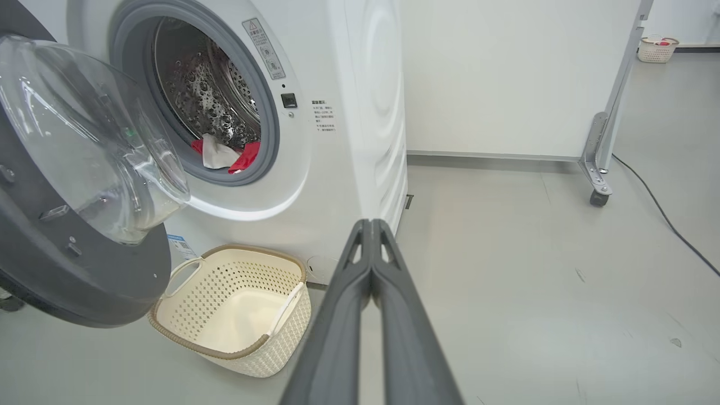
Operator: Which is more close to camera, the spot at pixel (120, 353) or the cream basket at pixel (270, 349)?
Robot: The cream basket at pixel (270, 349) is closer to the camera.
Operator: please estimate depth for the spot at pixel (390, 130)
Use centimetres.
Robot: 65.3 cm or so.
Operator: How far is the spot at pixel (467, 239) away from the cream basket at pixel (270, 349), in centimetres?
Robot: 58.4 cm
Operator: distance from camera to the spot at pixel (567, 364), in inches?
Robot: About 19.6 in.
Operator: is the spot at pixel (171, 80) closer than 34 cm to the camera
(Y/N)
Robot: N.
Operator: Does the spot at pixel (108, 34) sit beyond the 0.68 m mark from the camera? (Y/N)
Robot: N.
